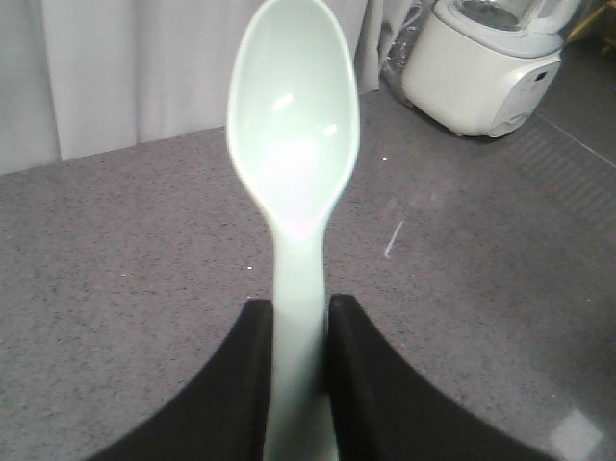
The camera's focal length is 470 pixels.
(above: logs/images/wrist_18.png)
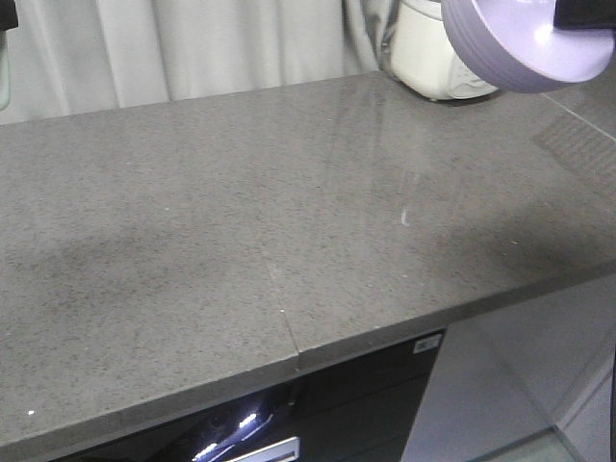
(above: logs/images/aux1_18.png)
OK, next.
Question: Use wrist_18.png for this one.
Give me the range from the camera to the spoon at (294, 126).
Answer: approx. 0.148 m

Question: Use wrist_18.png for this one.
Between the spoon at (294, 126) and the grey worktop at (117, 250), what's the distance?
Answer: approx. 0.427 m

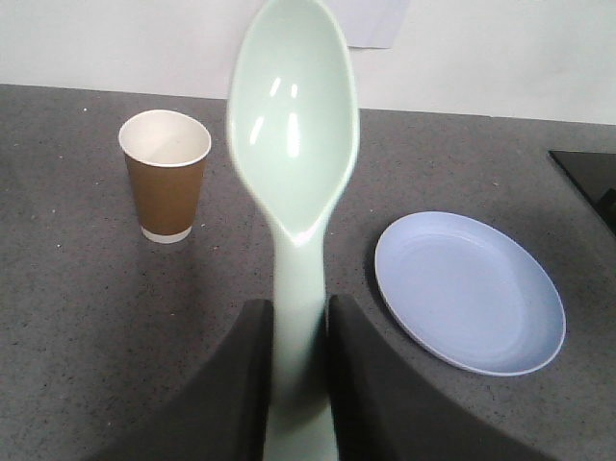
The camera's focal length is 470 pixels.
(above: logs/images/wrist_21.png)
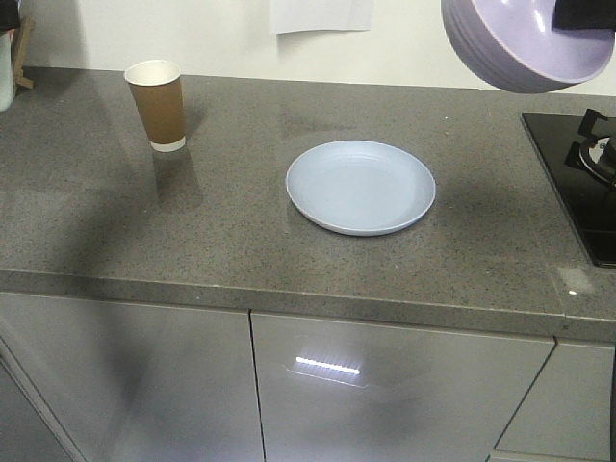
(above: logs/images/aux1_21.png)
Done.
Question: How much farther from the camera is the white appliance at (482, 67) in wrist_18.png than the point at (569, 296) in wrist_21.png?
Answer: 0.126 m

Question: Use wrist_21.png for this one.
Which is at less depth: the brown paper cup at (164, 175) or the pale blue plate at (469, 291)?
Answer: the brown paper cup

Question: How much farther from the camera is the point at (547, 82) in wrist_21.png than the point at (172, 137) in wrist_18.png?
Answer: 0.184 m

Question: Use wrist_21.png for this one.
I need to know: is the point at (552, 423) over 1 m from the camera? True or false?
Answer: false

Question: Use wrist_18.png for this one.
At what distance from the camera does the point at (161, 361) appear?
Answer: approx. 0.440 m

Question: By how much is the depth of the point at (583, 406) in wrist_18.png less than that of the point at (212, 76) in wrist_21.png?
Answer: 0.242 m

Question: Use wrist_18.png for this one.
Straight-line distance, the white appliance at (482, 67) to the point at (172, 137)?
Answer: approx. 0.477 m

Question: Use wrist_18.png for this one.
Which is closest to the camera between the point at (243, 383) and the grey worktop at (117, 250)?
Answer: the point at (243, 383)

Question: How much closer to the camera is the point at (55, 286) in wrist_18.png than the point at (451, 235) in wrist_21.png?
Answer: 0.148 m

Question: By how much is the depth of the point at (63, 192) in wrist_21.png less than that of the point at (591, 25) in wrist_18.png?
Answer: 0.622 m

